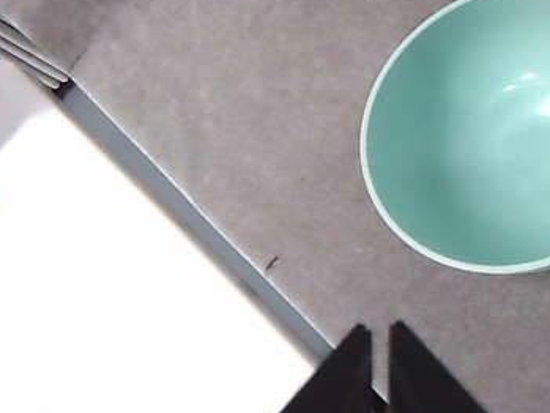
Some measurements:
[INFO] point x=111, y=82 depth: 46.7 centimeters
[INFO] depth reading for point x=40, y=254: 45.4 centimeters
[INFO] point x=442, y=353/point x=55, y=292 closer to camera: point x=442, y=353
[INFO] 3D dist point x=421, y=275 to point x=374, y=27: 13.9 centimeters
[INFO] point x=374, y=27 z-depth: 37.4 centimeters
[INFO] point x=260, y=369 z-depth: 35.0 centimeters
